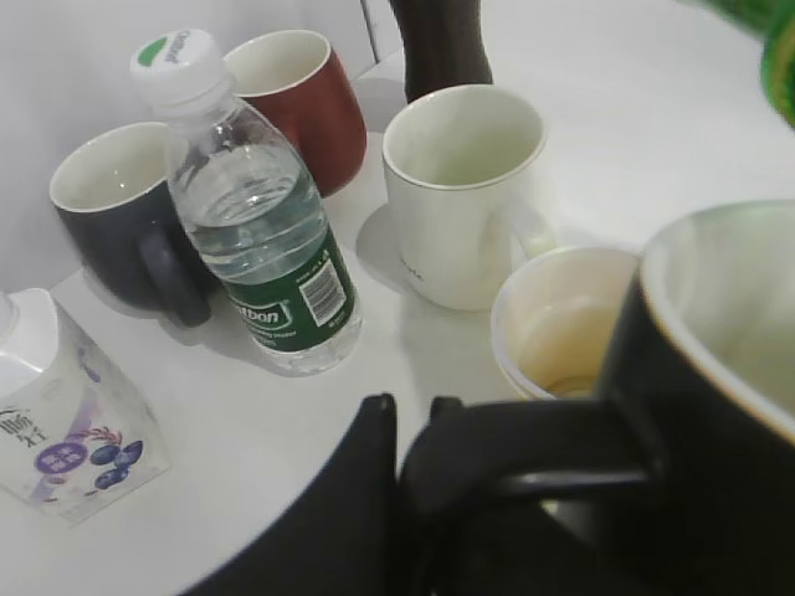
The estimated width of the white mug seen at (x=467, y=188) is 0.073 m.
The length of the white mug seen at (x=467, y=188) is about 0.117 m.
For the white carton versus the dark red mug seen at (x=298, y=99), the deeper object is the dark red mug.
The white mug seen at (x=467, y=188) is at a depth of 0.267 m.
